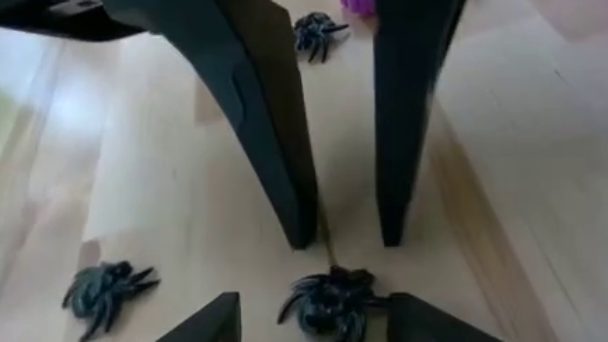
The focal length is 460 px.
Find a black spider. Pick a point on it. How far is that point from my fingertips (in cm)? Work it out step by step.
Where the fingertips would meet: pixel (317, 313), depth: about 11.0 cm
Black spider: pixel (331, 304), depth: about 11.5 cm
Ahead = object depth - fingertip depth = 11.5 - 11.0 = 0.5 cm
Right of the fingertips: about 0.4 cm
Down from the fingertips: about -0.1 cm
Straight-line distance = sqrt(ahead^2 + right^2 + down^2) = sqrt(0.5^2 + 0.4^2 + (-0.1)^2) = 0.6 cm
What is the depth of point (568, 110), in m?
0.128
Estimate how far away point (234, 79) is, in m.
0.112
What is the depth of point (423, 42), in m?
0.095
